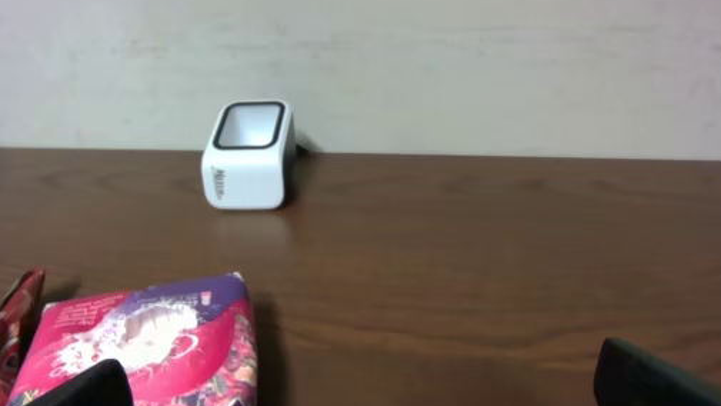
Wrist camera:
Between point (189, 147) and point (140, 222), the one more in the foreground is point (140, 222).
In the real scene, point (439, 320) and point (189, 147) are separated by 0.468 metres, point to point.
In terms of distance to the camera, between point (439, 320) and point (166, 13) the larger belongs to point (166, 13).
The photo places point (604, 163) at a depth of 0.558 metres.
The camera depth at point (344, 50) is 0.558 metres.
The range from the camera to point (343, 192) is 0.527 metres.
